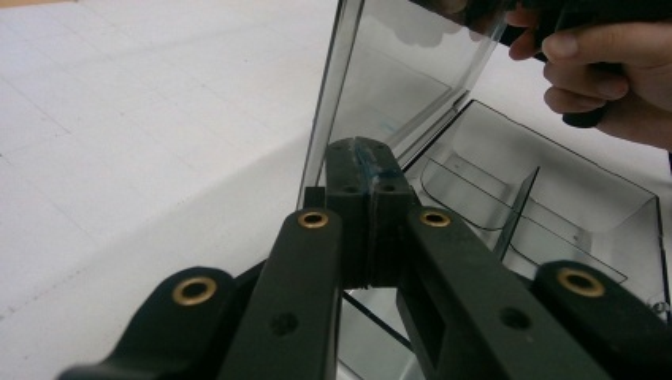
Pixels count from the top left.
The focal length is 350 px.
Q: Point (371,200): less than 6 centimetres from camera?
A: Nope.
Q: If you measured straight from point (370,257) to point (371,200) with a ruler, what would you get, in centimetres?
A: 1.5 centimetres or so.
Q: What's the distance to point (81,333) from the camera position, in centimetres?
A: It's 12.5 centimetres away.
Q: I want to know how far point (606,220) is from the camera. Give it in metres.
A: Depth: 0.224 metres.
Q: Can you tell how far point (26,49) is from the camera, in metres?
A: I'd estimate 0.229 metres.
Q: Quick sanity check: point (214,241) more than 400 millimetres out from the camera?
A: Nope.
